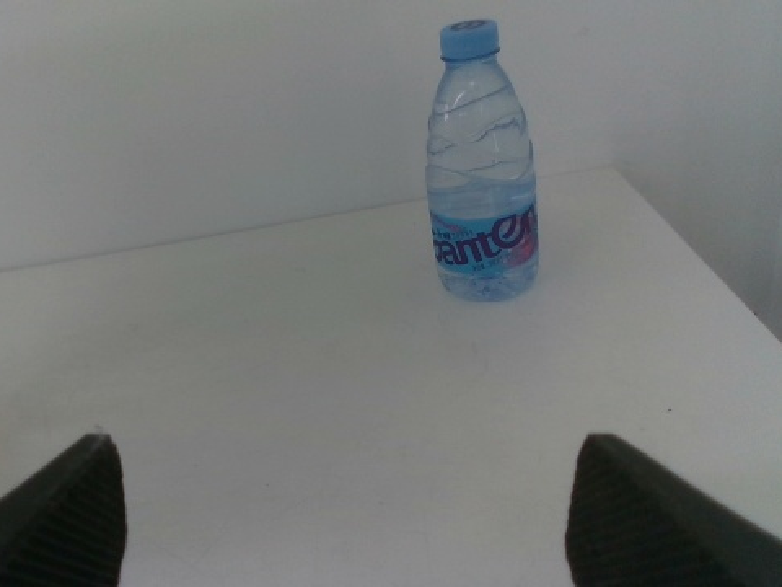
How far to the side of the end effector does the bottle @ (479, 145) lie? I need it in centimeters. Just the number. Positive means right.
9.2
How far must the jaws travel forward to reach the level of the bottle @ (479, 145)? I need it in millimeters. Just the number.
330
